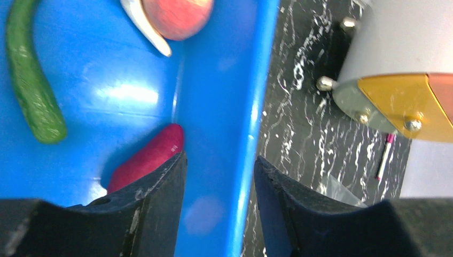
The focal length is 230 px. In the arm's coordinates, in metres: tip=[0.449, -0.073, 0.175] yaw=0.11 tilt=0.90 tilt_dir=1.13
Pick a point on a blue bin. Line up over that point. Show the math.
Blue bin: pixel (127, 90)
Where the gripper would land: (155, 132)
Error right in the picture ≈ -0.025 m
Error up in the picture ≈ 0.048 m
Picture right, in the arm's axes = (cos(yaw), sin(yaw)) = (cos(0.11), sin(0.11)) = (0.994, 0.110)
Picture up, in the arm's axes = (-sin(yaw), cos(yaw)) = (-0.110, 0.994)
Move = error right × picture right + error up × picture up = -0.025 × (0.994, 0.110) + 0.048 × (-0.110, 0.994) = (-0.030, 0.045) m
New position = tip + move = (0.449, -0.073) + (-0.030, 0.045) = (0.419, -0.028) m
Length of the move = √((-0.030)² + 0.045²) = 0.054 m
Lined up already (within 0.02 m)? 0.054 ≥ 0.02, so no
